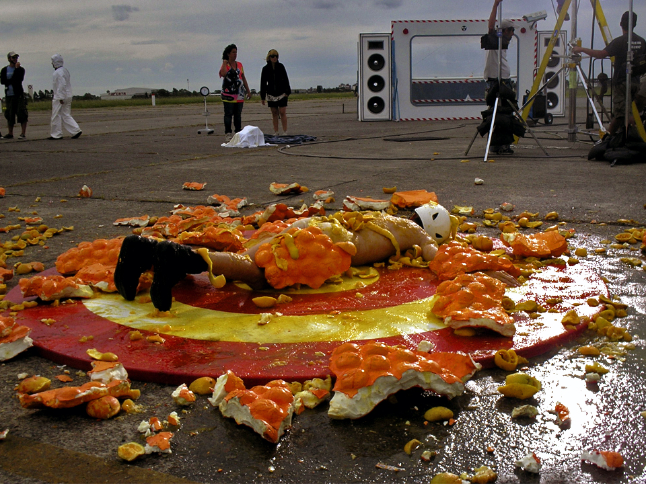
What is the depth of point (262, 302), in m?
2.58
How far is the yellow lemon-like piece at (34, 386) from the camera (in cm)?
190.1
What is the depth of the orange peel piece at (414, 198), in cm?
452.3
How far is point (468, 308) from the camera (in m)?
2.41
